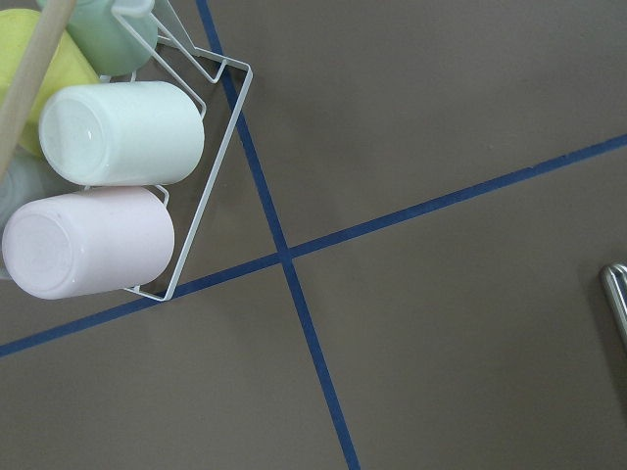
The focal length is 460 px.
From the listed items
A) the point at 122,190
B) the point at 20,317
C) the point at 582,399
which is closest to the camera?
the point at 122,190

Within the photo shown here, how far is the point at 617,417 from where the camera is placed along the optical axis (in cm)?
38.1

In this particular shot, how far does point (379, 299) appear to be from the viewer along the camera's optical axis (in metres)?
0.40

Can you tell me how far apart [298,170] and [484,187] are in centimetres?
16.7

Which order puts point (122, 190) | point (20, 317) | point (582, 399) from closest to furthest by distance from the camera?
point (122, 190)
point (582, 399)
point (20, 317)

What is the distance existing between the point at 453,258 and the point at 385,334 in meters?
0.09

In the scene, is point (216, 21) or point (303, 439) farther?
point (216, 21)

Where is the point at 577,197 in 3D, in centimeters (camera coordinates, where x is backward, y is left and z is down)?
(-40.1, -23.2, -3.6)

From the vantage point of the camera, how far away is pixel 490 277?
398mm

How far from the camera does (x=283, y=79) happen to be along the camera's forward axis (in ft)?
1.39

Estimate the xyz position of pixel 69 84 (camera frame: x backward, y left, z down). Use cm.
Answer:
(-28.7, 15.5, -9.7)

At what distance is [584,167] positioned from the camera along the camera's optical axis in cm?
40.3

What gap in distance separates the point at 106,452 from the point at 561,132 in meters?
0.49

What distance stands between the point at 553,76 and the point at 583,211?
0.411ft

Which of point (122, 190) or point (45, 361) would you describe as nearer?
point (122, 190)

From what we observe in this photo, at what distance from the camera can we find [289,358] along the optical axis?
0.40m

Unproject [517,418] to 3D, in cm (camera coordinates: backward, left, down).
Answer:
(-38.5, -17.3, 15.3)

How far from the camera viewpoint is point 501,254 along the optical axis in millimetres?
399

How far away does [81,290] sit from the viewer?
0.27 m

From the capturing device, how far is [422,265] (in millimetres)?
401

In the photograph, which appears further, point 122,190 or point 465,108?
point 465,108

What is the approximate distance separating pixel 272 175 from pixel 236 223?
55mm

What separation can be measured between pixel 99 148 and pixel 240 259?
0.558 ft
